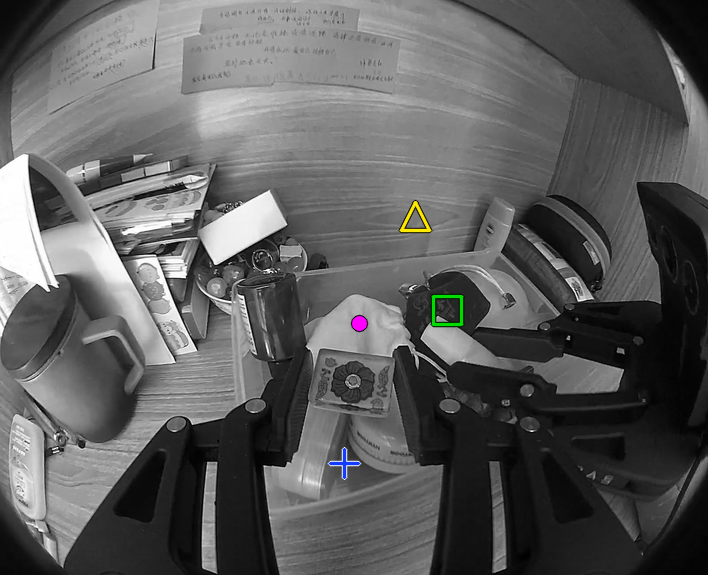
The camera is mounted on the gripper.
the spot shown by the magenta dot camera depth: 7.2 in.
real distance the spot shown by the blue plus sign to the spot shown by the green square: 5.2 in.
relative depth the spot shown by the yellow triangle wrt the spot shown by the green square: 6.3 in.
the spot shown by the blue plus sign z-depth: 6.5 in.
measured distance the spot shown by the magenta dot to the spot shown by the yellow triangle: 8.1 in.
